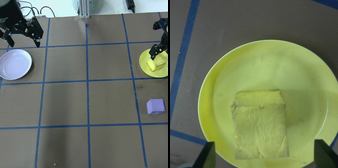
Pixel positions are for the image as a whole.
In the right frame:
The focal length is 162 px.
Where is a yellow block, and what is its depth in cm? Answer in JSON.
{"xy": [261, 126], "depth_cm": 16.6}
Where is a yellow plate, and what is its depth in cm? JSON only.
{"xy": [307, 77], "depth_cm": 21.1}
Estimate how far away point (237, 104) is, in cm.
16.7
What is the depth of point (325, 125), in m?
0.219
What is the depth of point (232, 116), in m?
0.166
